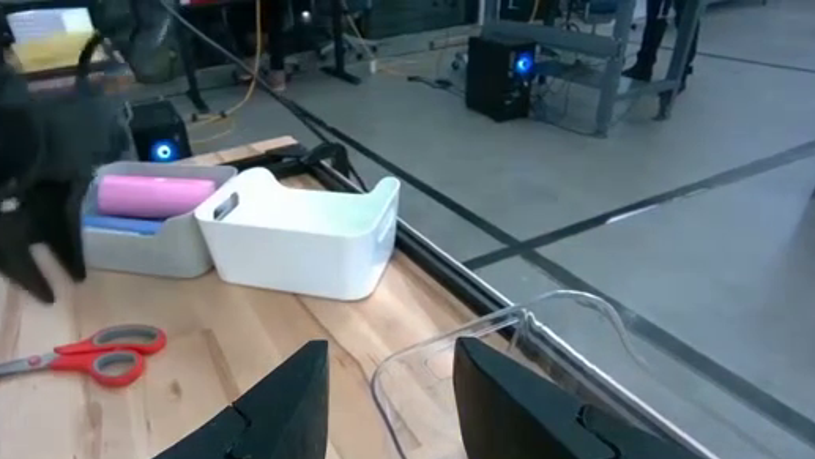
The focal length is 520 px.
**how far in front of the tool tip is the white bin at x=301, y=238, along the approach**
37.9 cm

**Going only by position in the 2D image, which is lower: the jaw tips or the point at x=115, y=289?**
the jaw tips

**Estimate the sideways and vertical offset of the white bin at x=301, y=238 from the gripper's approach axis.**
6.1 cm left and 7.8 cm down

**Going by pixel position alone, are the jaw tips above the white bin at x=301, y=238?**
no

